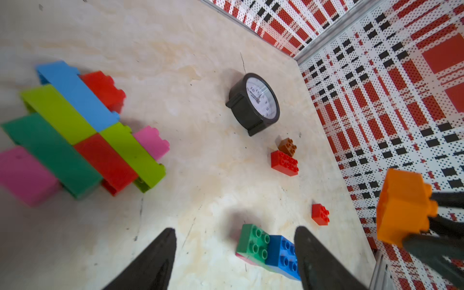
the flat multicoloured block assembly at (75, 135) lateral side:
left
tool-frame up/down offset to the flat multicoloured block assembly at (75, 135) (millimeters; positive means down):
-35
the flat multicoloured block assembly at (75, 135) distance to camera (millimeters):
129
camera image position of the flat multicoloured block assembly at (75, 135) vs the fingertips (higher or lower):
higher
